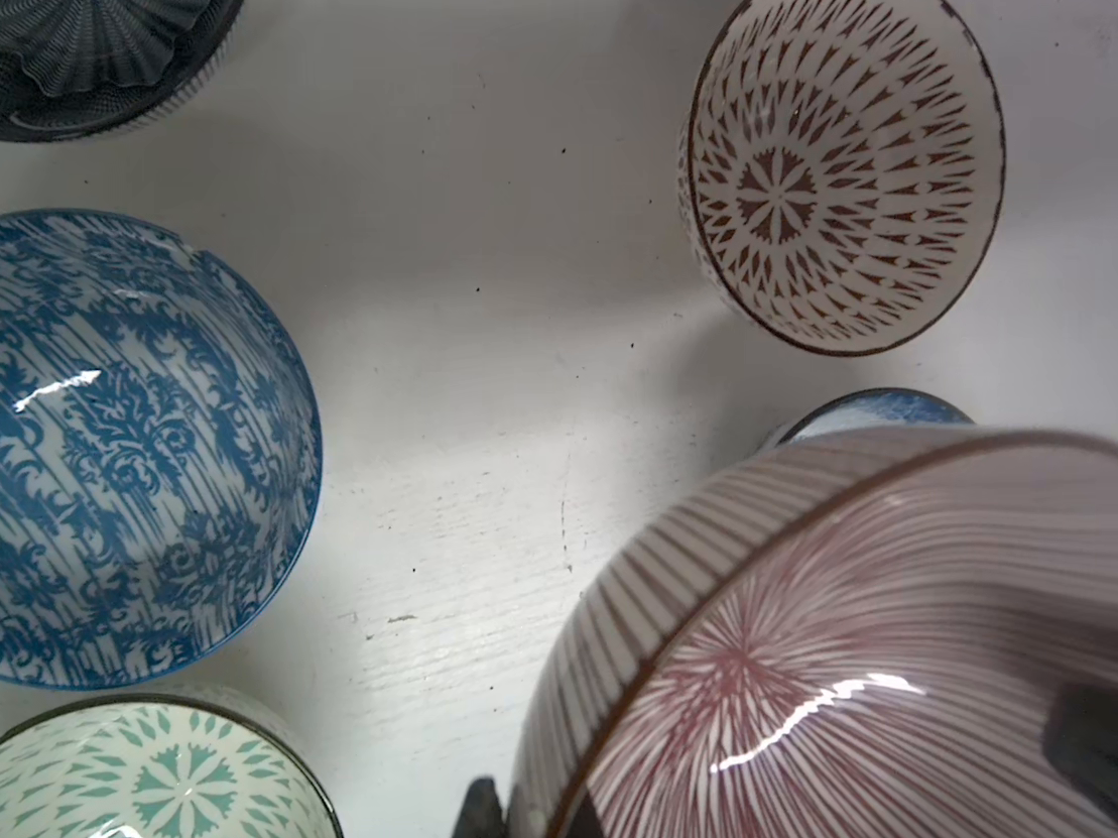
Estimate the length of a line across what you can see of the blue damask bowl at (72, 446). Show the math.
Physical span ~ 11.8 cm
Edges: (68, 211), (68, 688)
Span in pixels = 688 - 211 = 477 px
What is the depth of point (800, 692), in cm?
14.0
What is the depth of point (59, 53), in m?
0.201
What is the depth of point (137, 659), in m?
0.188
